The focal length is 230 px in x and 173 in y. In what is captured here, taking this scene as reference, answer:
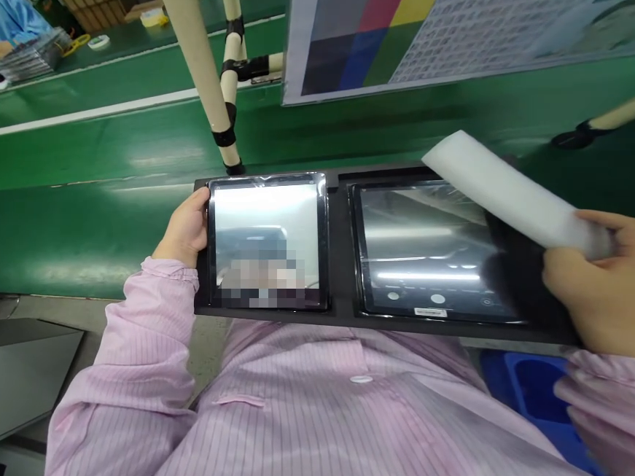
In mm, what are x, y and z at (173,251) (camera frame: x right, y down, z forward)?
(-182, 25, 259)

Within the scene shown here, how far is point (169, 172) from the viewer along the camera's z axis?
1.324 feet

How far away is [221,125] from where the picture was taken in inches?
11.13

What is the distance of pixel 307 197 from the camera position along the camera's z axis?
0.324m

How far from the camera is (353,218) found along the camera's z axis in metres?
0.384

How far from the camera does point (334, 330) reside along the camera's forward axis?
0.370 meters

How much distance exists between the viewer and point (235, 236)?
0.306 metres

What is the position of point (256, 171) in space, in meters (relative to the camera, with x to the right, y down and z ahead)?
(-0.108, -0.168, 0.423)

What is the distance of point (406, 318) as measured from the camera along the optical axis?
13.62 inches

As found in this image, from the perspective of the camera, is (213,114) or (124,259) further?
(124,259)

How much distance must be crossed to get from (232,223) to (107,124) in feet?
1.790

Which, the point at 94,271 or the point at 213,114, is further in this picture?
the point at 94,271

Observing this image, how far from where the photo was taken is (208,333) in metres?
0.948

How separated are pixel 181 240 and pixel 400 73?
328 millimetres

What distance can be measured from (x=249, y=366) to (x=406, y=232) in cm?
30.4

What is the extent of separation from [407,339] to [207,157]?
1.809 feet

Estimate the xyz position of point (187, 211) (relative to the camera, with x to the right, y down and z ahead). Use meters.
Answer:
(-0.164, -0.049, 0.267)

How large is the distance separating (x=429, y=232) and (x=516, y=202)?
0.082m

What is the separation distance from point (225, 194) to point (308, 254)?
6.16 inches

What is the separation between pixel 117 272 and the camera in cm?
31.4
